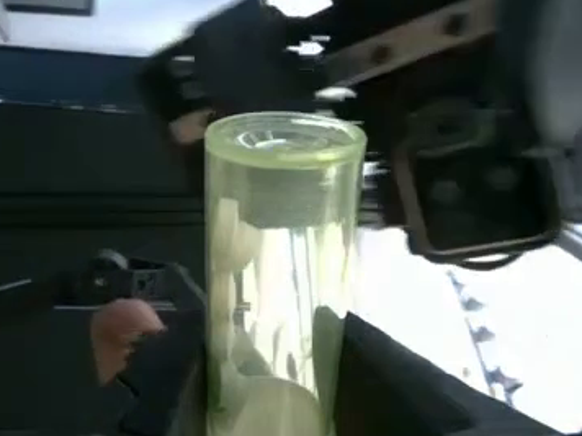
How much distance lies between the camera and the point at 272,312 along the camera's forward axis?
8.1 centimetres

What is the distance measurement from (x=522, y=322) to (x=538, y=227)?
1997 mm

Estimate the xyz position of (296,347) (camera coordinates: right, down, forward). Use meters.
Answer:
(0.001, 0.020, 0.083)

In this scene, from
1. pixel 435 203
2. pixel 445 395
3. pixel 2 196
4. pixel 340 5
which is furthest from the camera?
pixel 2 196

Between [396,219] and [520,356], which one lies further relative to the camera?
[520,356]

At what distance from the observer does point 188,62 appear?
6.88 inches

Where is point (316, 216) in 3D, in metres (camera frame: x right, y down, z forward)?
(0.003, 0.000, 0.078)

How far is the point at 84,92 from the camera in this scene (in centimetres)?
270.1

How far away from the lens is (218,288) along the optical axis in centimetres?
8.2

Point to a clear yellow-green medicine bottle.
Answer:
[282,302]

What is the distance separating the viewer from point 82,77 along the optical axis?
2.769 meters

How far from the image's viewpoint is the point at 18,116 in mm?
2448

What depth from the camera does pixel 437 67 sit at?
6.51 inches

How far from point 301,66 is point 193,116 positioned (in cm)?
4.2

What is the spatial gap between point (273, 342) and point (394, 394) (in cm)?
2.0

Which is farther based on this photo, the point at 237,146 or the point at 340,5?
the point at 340,5

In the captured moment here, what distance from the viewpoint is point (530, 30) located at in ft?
0.430

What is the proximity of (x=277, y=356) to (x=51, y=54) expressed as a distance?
3.200m
